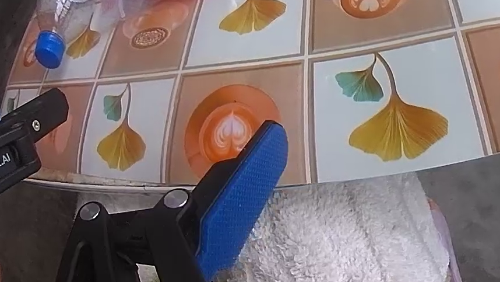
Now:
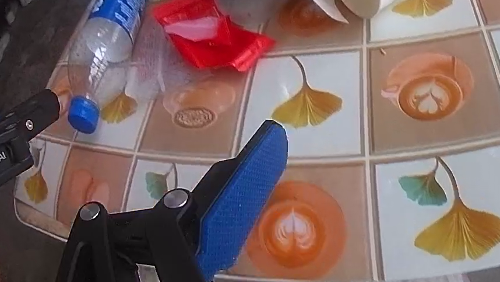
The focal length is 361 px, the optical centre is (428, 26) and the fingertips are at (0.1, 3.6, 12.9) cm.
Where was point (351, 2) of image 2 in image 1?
out of view
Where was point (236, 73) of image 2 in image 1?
out of view
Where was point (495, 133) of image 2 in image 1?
[436, 28]
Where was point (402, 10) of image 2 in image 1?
out of view
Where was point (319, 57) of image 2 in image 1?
out of view
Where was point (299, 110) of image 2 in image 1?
[245, 17]
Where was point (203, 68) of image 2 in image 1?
out of view
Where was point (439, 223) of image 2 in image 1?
[374, 120]
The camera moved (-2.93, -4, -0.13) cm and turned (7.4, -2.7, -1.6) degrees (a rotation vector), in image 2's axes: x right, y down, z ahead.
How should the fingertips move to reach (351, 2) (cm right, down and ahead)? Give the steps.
Match in image 1: out of view, so can't triangulate
Depth by eye ≈ 31.4 cm
Right of the camera ≈ -6.9 cm
Down from the camera ≈ -2.1 cm
From the fingertips = (right, down, depth) - fingertips = (-6.9, -2.1, 31.4) - (0.1, 3.6, 12.9) = (-7.0, -5.7, 18.5) cm
Would closing now pinch that exact spot? no
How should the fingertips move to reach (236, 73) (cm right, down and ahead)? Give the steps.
Match in image 1: out of view, so can't triangulate
Depth by eye ≈ 27.0 cm
Right of the camera ≈ -16.1 cm
Down from the camera ≈ 4.0 cm
From the fingertips = (right, down, depth) - fingertips = (-16.1, 4.0, 27.0) - (0.1, 3.6, 12.9) = (-16.2, 0.4, 14.1) cm
Would closing now pinch that exact spot? no
